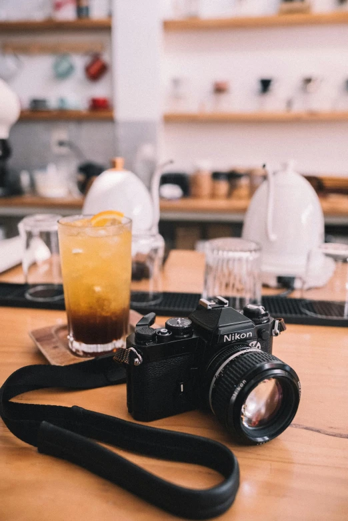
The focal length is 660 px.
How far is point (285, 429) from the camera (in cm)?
53.2
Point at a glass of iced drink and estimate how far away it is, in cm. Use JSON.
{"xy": [97, 281], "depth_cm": 63.7}
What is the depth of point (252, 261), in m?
0.761
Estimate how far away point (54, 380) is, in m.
0.577
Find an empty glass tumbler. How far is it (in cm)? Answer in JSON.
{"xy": [41, 257], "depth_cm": 87.5}
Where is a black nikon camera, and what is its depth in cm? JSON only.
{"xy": [213, 370], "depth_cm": 54.0}
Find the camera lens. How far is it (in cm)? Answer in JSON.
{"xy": [252, 393], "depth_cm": 53.3}
